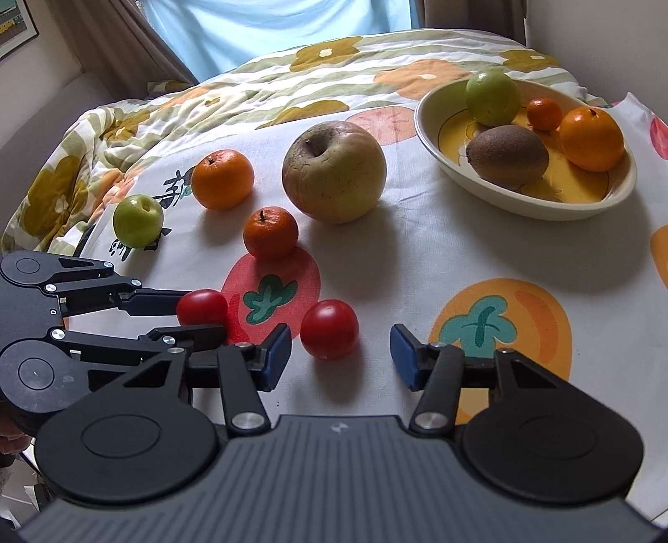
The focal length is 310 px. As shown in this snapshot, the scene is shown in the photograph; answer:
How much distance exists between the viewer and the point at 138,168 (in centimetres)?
83.4

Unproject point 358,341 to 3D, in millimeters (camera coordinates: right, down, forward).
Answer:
(12, 48, 172)

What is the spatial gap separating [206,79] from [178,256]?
1.623m

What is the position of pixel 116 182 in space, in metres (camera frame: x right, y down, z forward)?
(-0.736, -0.247, 0.823)

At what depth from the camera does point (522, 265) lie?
173 millimetres

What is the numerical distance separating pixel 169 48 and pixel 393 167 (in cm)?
166.0

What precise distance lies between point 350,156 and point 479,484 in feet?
0.574

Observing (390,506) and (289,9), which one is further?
(289,9)

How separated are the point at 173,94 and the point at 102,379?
1.436 m

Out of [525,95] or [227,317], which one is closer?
[227,317]

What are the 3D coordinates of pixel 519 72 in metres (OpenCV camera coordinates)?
(0.524, -0.532, 0.666)

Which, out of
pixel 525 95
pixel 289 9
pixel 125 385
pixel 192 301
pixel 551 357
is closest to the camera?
pixel 125 385

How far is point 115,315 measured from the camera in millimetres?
225

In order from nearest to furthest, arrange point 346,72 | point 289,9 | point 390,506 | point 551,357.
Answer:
point 390,506 < point 551,357 < point 346,72 < point 289,9

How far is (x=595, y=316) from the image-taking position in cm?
13.9

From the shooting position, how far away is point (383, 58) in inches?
33.43

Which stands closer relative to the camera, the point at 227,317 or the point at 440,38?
the point at 227,317

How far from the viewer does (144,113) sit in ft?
3.337

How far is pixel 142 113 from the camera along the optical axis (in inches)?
40.32

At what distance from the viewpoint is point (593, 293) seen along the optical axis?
14.7 centimetres

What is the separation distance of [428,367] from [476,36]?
1.274m

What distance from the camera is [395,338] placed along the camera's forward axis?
5.11 inches

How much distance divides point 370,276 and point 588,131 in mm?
207
